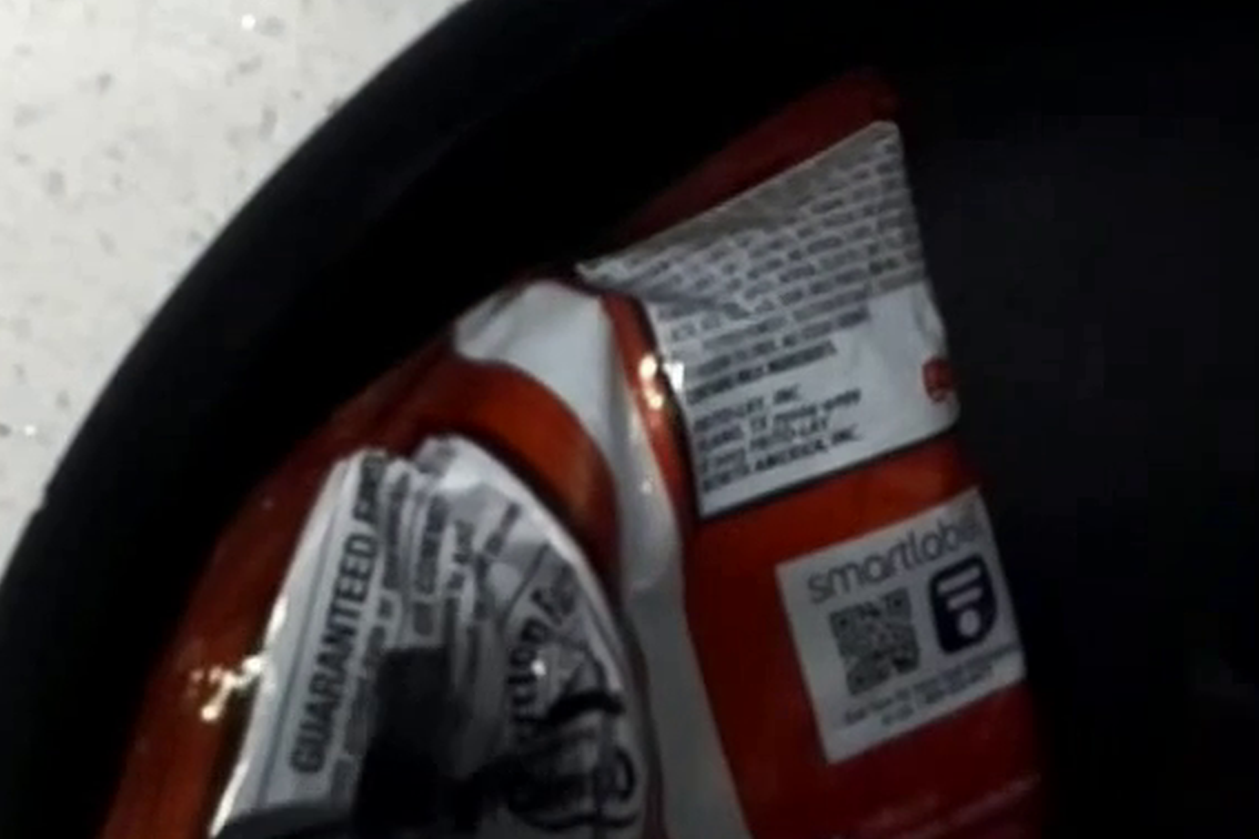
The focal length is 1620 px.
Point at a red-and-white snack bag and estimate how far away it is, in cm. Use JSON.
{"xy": [631, 507], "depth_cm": 16.9}
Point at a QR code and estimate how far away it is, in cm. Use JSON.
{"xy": [878, 644], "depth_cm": 18.3}
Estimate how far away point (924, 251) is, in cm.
20.6
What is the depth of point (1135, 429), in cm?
21.0
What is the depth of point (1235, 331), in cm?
20.9
